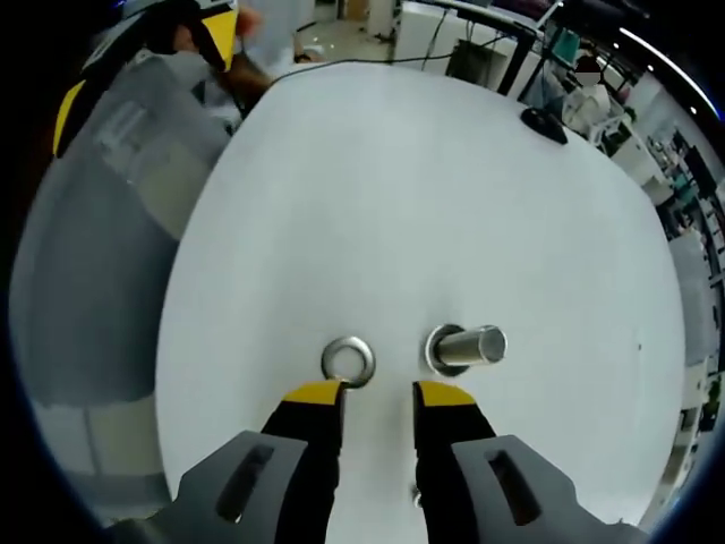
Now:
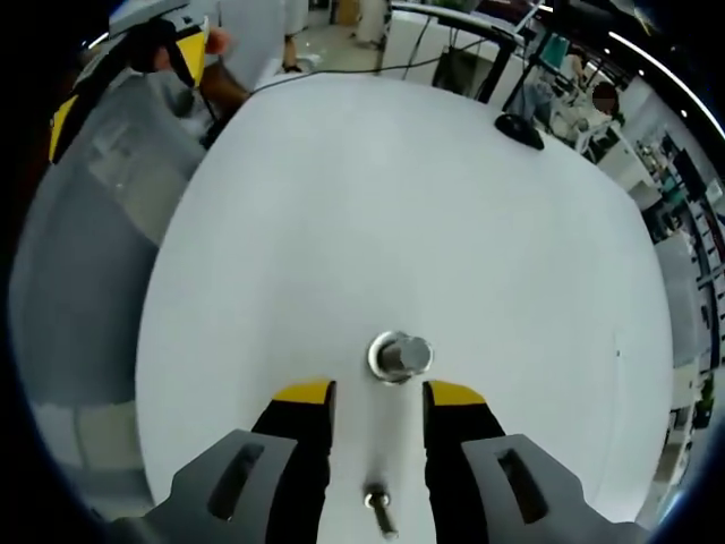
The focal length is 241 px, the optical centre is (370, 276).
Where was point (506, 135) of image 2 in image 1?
[532, 129]
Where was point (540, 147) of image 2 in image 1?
[564, 142]
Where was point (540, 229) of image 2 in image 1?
[570, 224]
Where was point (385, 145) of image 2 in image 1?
[421, 136]
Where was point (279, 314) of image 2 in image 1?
[323, 311]
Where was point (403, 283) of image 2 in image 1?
[451, 277]
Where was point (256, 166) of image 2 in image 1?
[287, 153]
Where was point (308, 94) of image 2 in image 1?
[334, 83]
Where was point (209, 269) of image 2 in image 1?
[240, 263]
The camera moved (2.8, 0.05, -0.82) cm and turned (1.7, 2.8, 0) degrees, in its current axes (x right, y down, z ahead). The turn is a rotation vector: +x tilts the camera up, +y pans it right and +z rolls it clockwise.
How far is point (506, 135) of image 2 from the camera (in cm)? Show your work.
In image 1: (532, 129)
Lens distortion: too large to triangulate
Depth ≈ 30.9 cm
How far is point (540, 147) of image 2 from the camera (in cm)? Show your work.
In image 1: (564, 142)
Lens distortion: too large to triangulate
Depth ≈ 31.2 cm
